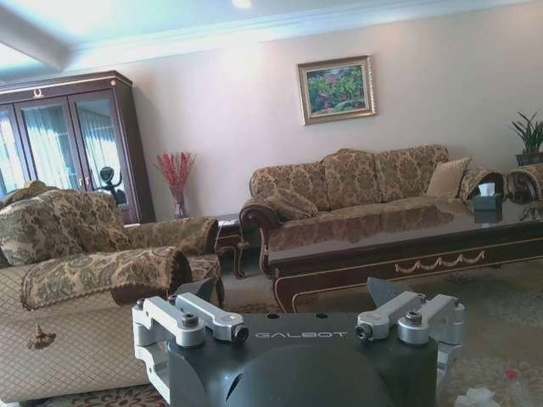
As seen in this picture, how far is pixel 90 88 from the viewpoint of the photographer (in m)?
3.121

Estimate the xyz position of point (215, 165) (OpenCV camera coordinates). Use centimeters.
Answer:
(-62.4, -46.6, 365.9)

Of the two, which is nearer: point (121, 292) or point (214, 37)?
point (121, 292)

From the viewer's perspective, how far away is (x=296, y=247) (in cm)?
178.1

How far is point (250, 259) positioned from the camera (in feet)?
11.667

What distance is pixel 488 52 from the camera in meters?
3.557

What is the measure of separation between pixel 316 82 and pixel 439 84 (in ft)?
4.383

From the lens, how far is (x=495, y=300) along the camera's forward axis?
1918 millimetres

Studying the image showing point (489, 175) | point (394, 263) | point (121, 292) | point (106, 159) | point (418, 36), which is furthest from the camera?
point (418, 36)

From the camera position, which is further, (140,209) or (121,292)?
(140,209)

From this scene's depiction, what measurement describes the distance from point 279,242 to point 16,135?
2.927 meters

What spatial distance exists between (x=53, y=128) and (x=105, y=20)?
1136mm

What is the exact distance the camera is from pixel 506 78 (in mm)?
3586

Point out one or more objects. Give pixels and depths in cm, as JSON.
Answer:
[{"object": "white scrap", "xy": [477, 395], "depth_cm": 121.3}]

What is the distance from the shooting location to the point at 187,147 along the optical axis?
11.906 feet

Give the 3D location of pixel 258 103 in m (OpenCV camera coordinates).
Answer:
(-0.157, -1.133, 3.586)

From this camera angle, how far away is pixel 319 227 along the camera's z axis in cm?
221.9

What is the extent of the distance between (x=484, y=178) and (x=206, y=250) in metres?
2.312
